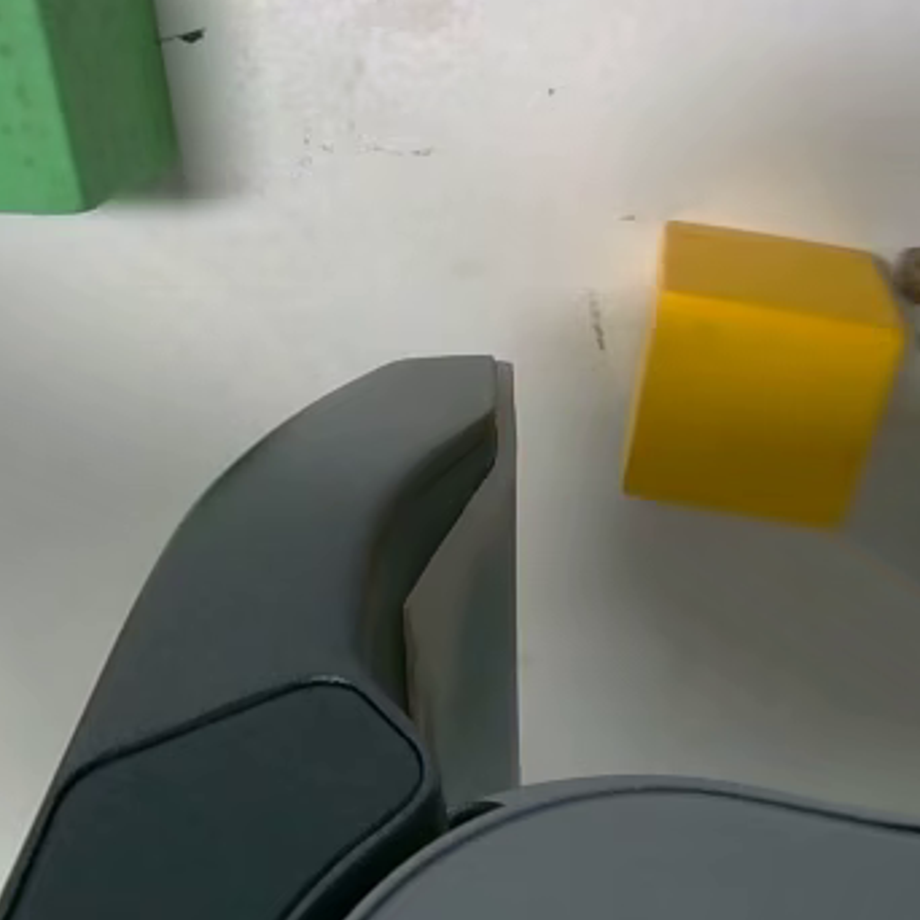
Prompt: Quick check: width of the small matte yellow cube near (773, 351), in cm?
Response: 4.1 centimeters.

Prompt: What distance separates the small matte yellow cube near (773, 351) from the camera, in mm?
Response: 174 millimeters.

